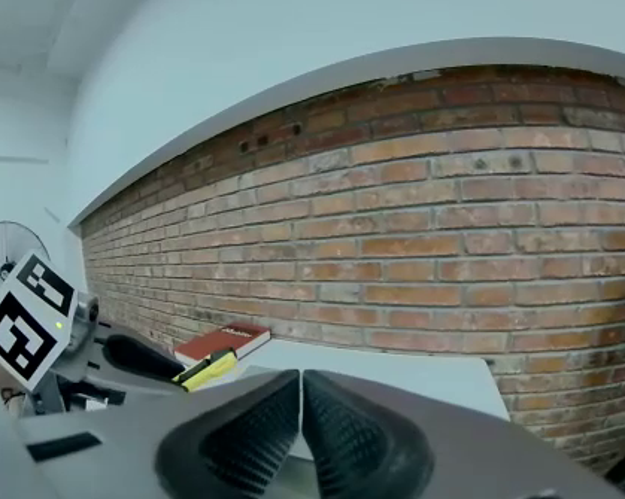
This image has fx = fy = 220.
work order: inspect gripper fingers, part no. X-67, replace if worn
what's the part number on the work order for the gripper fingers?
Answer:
X-67
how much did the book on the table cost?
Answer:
can't tell from the photo
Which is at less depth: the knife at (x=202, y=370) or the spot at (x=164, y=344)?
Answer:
the knife at (x=202, y=370)
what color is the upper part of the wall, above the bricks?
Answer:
the upper part of the wall is white.
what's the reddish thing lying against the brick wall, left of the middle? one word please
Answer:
book
